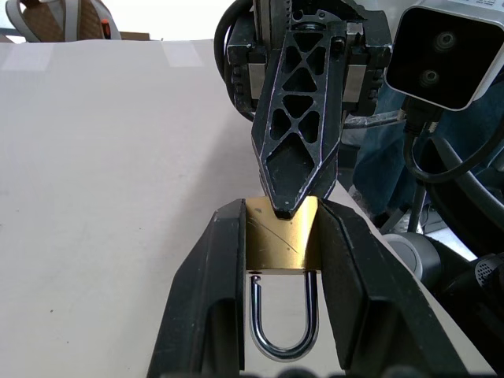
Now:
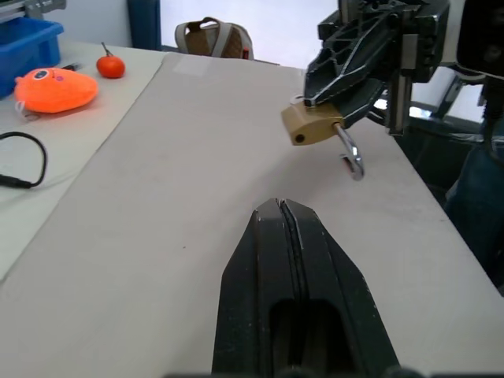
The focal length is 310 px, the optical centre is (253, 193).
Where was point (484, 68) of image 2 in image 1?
moved
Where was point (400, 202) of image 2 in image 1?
hidden
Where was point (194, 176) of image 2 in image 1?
[51, 212]
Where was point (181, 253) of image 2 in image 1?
[49, 325]
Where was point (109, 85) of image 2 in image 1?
out of view
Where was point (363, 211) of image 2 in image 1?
hidden
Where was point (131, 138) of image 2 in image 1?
out of view
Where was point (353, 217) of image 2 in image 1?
hidden
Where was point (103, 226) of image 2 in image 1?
out of view
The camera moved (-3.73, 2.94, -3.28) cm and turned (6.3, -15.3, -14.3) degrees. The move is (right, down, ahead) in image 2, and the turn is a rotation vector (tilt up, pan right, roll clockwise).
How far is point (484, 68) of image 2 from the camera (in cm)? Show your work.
In image 1: it moved, so can't triangulate
Estimated depth ≈ 15.6 cm
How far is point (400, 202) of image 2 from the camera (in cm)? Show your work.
In image 1: hidden, so can't triangulate
Estimated depth ≈ 32.9 cm
